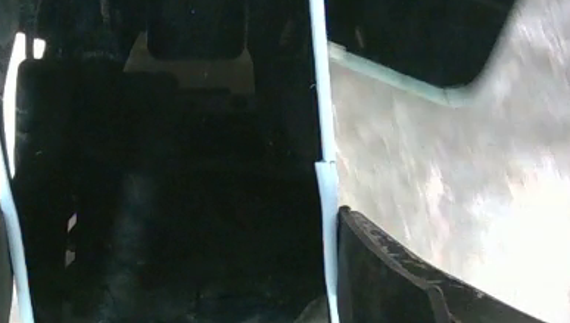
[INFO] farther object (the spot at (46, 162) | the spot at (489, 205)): The spot at (489, 205).
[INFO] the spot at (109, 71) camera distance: 130 millimetres.
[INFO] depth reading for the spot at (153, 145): 136 millimetres.
